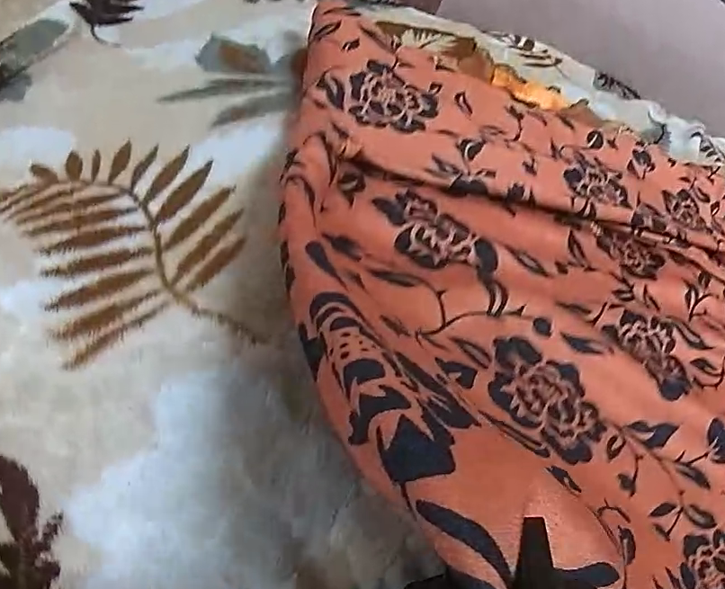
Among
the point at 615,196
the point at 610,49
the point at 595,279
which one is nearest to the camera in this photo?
the point at 595,279

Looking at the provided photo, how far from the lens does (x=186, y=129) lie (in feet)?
1.03

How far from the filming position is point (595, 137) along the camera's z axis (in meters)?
0.46

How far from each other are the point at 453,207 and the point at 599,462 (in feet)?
0.58

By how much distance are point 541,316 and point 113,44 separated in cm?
36.9

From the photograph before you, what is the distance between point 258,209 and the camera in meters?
0.28

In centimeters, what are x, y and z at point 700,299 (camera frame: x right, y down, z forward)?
(25.7, -0.4, 36.9)

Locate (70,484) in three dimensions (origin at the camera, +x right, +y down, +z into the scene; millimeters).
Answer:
(-107, 60, 169)

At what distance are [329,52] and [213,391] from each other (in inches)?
10.15

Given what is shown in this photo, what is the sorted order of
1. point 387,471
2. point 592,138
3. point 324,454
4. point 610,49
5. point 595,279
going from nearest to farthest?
point 387,471 → point 324,454 → point 595,279 → point 592,138 → point 610,49

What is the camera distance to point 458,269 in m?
0.29

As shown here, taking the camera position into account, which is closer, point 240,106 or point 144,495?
point 144,495

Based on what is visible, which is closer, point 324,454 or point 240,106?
point 324,454

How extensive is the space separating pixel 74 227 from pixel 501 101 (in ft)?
1.09

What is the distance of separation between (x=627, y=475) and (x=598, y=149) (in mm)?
320

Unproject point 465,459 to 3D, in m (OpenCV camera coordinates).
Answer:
(0.022, 0.036, 0.114)

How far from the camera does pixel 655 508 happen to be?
219 millimetres

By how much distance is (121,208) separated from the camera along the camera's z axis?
0.26 m

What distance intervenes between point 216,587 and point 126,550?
3.4 cm

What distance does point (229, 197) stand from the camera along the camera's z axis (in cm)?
28.1

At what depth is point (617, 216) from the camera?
1.240 feet

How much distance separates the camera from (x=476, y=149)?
14.17 inches
